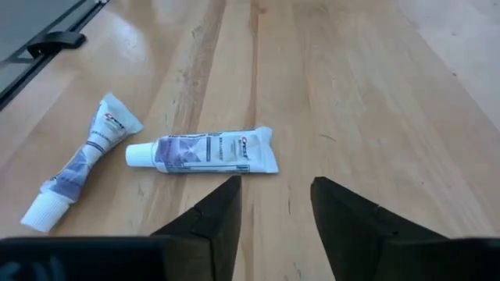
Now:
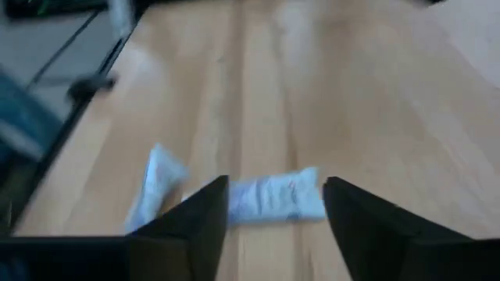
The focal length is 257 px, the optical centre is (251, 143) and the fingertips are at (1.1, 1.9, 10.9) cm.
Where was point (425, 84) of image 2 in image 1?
[389, 66]
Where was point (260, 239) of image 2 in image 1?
[205, 189]
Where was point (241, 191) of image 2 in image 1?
[190, 141]
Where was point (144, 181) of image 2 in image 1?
[90, 130]
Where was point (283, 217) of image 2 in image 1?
[231, 169]
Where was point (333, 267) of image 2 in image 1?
[274, 220]
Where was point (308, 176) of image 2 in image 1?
[263, 134]
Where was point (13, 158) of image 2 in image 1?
out of view
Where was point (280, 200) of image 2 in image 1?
[230, 153]
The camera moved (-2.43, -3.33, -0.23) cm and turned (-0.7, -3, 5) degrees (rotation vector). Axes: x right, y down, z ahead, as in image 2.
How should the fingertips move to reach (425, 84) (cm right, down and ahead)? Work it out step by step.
Match in image 1: (389, 66)
Lens distortion: small
With the camera's turn undone = (389, 66) rotated by (0.7, 3, -5) degrees = (400, 47)
Shift in y = 47 − 84 = -37 px
Pixels from centre = 47 − 143 = -96 px
Depth = (focal length × move down − pixels from centre × move ahead) / shift = (257 × (-3.33) − (-96) × (-0.23)) / (-37) = (-855.81 − 22.08) / (-37) = -877.89 / (-37) = 23.7 cm
Right of the camera ≈ 16.2 cm
Down from the camera ≈ -5.5 cm
Offset = (right, down, depth) − fingertips = (16.2, -5.5, 23.7) − (1.1, 1.9, 10.9) = (15.1, -7.4, 12.8) cm
Between the fingers? no
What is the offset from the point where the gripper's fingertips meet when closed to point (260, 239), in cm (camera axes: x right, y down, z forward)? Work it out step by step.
Match in image 1: (205, 189)
Lens distortion: small
With the camera's turn undone = (205, 189) rotated by (0.7, 3, -5) degrees = (223, 189)
Shift in y = 189 − 239 = -50 px
Pixels from centre = 189 − 143 = 46 px
Depth = (focal length × move down − pixels from centre × move ahead) / shift = (257 × (-3.33) − 46 × (-0.23)) / (-50) = (-855.81 − (-10.58)) / (-50) = -845.23 / (-50) = 16.9 cm
Right of the camera = (x − centre x) × depth / focal length = (260 − 251) × 16.9 / 257 = 0.6 cm
Down from the camera = (y − centre y) × depth / focal length = (239 − 143) × 16.9 / 257 = 6.3 cm
Offset = (right, down, depth) − fingertips = (0.6, 6.3, 16.9) − (1.1, 1.9, 10.9) = (-0.5, 4.4, 6.0) cm
Between the fingers? no
